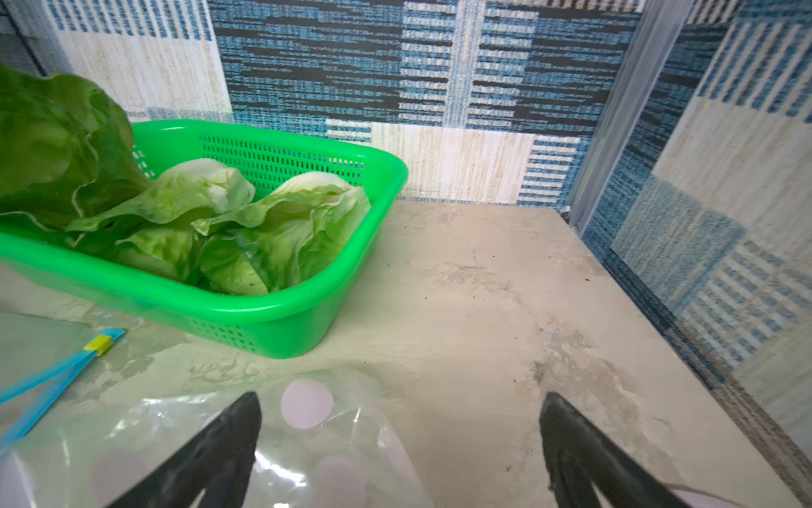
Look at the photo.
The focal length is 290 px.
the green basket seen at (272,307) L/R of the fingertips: left
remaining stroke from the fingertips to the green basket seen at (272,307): 6.9 centimetres
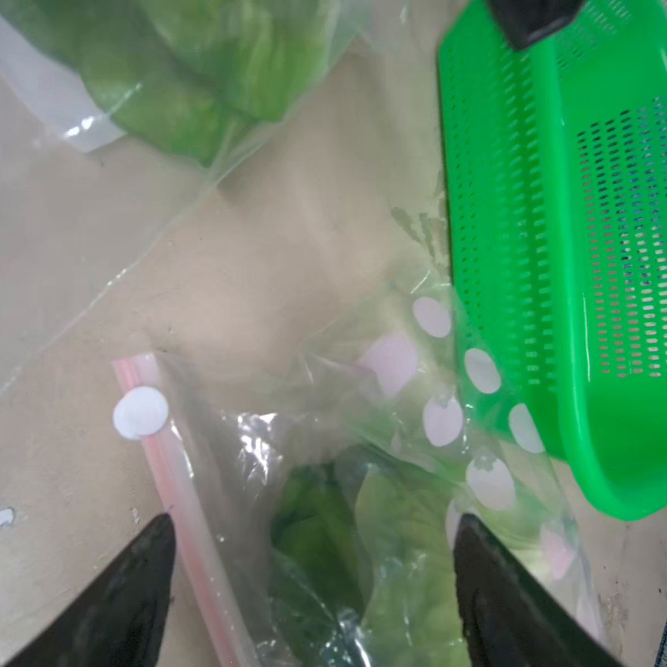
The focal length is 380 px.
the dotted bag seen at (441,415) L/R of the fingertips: right
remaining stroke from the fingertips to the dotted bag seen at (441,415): 8.8 centimetres
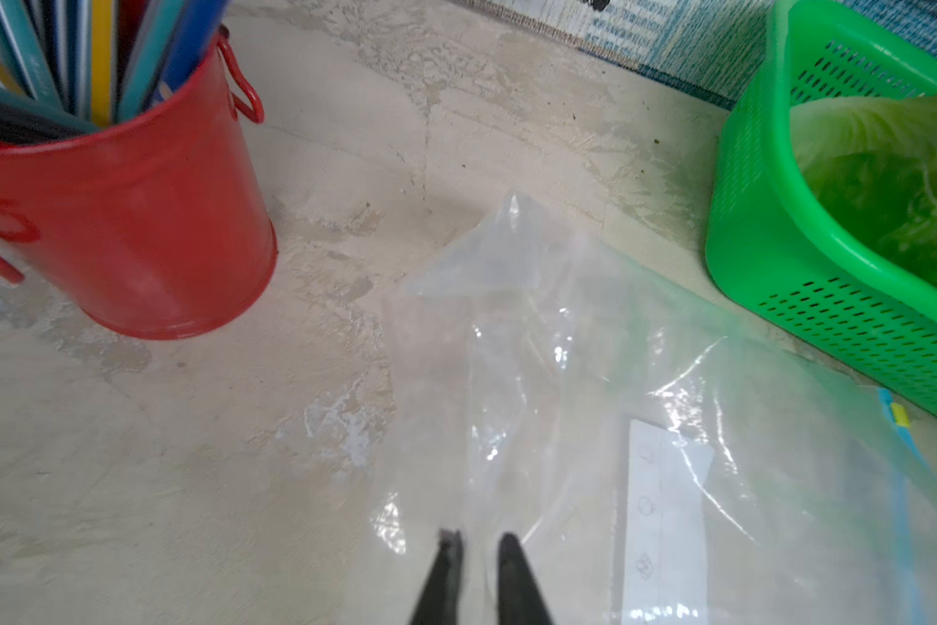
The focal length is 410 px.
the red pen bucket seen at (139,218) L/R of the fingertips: left
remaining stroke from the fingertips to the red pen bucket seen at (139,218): 6.3 centimetres
